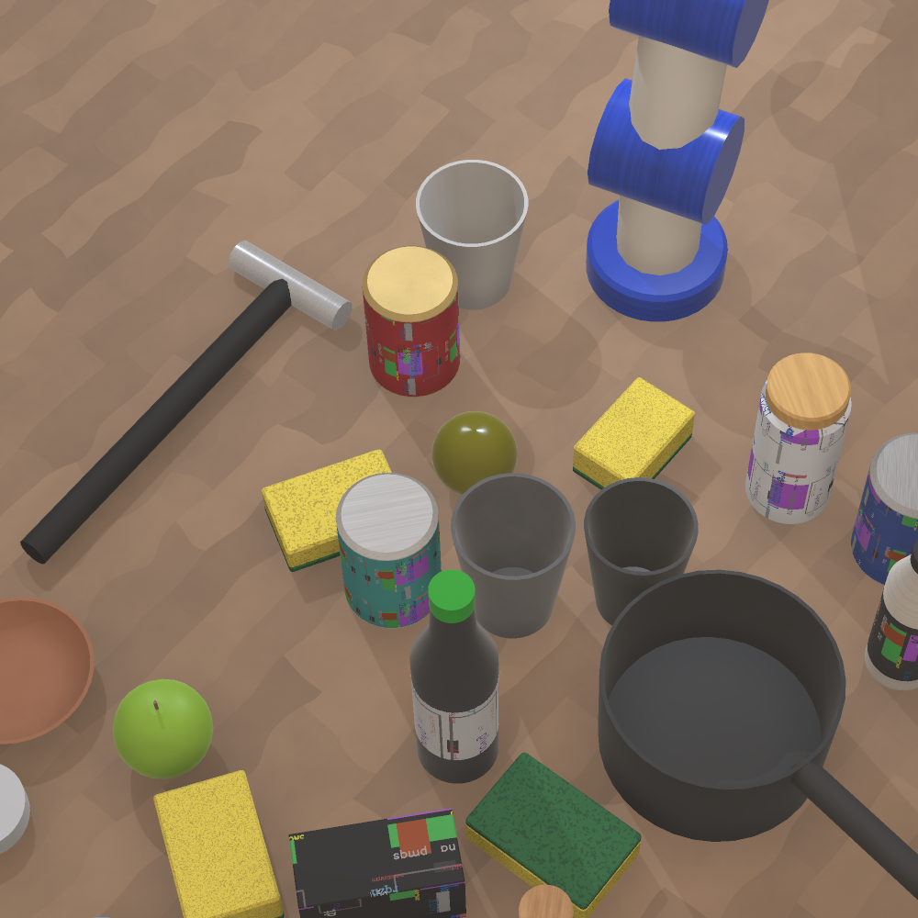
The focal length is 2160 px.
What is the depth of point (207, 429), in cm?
172.8
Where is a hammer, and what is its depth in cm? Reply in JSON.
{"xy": [190, 388], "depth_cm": 172.1}
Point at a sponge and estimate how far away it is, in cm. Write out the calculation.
Location: (633, 436)
Edges: (593, 484), (672, 398)
Size in pixels = √((672 - 593)² + (484 - 398)²) = 117 px
True size ≈ 9.2 cm
Depth = focal length × true size / size in pixels = 2160 × 9.2 / 117 = 169.8 cm
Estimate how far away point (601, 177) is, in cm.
167.2
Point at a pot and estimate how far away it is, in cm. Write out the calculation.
Location: (730, 713)
Edges: (742, 838), (805, 603)
Size in pixels = √((805 - 742)² + (838 - 603)²) = 243 px
True size ≈ 17.1 cm
Depth = focal length × true size / size in pixels = 2160 × 17.1 / 243 = 152.0 cm
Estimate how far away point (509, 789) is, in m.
1.52
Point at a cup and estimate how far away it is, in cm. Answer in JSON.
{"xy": [513, 544], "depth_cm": 162.8}
